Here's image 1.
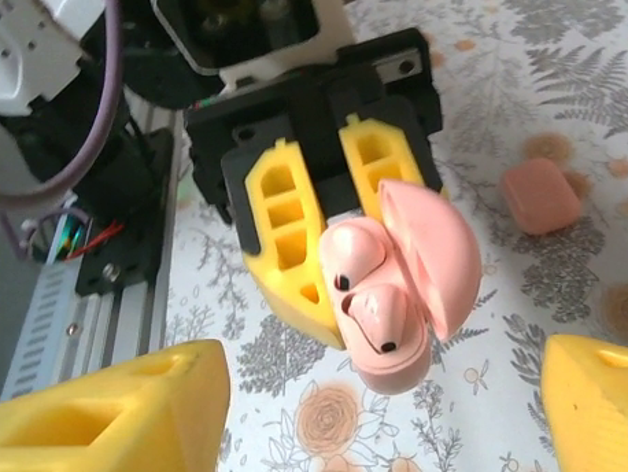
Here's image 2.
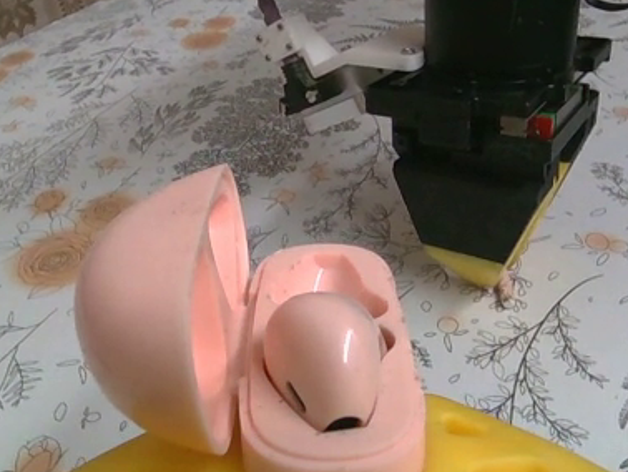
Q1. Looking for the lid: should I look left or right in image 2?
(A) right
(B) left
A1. (B)

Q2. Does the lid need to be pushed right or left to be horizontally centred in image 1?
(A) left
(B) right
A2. (A)

